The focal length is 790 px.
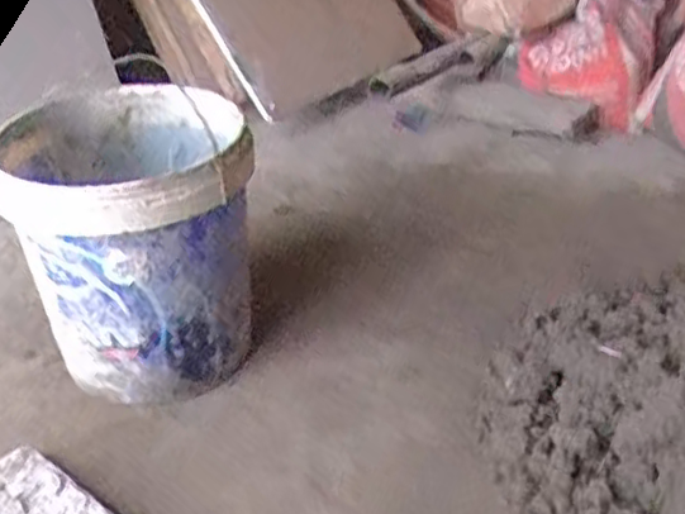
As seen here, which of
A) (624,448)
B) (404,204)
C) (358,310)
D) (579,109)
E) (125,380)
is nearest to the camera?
(624,448)

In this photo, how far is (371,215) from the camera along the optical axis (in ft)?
4.783

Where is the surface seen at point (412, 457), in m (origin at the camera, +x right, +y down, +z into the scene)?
(0.080, 0.232, 0.916)

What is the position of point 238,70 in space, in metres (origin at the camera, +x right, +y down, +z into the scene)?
(-0.201, -0.361, 1.535)

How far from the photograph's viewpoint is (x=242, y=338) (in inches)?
40.27

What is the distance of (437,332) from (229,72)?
74.8cm

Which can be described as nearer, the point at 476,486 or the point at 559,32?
the point at 476,486

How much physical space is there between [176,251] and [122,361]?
16.6 cm

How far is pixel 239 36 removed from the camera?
177.1cm

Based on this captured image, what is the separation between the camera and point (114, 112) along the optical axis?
1026mm

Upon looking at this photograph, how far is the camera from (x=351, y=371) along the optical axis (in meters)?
1.034

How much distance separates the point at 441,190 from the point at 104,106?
2.086 ft

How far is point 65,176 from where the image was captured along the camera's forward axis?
1.016 metres

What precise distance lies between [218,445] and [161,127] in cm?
41.4

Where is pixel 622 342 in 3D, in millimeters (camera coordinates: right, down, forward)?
(330, 101, 938)

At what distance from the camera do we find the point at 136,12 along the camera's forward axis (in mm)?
1591

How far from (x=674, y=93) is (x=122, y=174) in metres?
0.979

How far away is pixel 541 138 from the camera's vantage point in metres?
1.579

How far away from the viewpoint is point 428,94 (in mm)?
1657

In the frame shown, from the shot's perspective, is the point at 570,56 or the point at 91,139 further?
the point at 570,56

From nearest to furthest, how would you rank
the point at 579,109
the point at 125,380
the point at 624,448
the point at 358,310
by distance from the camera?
the point at 624,448, the point at 125,380, the point at 358,310, the point at 579,109

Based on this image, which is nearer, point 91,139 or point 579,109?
point 91,139

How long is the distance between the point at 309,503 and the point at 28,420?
36.7cm
